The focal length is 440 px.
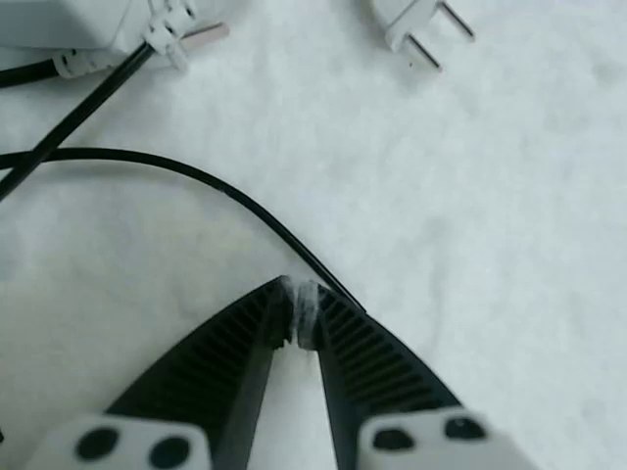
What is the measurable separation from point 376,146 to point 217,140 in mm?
50

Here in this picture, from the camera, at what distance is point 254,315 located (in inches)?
4.59

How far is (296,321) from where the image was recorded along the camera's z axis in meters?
0.127

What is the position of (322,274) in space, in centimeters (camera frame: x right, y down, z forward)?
(0.0, 1.2, 13.4)

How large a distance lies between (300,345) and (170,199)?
5.9 cm

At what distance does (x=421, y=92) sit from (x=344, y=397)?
9.8cm

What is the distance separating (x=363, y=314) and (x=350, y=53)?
83mm

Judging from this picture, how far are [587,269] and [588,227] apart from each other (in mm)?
13

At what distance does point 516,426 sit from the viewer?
5.19 inches

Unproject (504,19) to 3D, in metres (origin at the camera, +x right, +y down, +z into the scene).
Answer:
(0.059, -0.070, 0.144)

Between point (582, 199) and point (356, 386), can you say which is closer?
point (356, 386)

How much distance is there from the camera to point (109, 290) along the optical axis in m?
0.133

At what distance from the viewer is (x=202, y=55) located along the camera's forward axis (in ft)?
0.460

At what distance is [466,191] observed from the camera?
13.8cm

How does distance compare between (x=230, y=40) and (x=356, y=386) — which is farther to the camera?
(x=230, y=40)

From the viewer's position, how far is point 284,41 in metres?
0.141

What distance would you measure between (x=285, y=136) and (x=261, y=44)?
0.101ft

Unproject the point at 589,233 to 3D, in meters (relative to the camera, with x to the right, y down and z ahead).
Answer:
(0.083, -0.001, 0.138)

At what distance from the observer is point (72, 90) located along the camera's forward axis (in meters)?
0.138

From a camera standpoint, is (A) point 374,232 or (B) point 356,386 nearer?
(B) point 356,386

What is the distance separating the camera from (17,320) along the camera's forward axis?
0.132 metres
